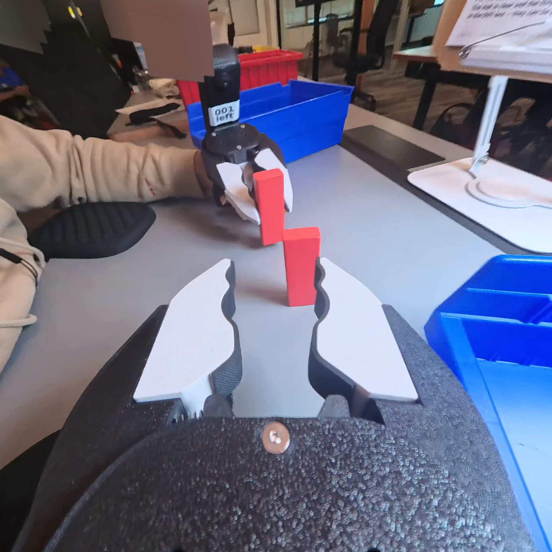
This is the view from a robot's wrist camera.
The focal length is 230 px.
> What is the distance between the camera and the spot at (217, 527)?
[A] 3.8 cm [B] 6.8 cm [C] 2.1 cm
A
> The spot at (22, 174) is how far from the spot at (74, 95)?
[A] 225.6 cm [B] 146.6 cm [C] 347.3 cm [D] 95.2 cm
D
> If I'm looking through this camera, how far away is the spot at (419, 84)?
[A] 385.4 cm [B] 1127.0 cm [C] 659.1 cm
A
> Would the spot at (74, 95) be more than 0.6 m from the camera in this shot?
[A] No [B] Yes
B
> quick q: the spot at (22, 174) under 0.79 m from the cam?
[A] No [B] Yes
B
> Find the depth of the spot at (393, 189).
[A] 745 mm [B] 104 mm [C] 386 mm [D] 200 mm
C
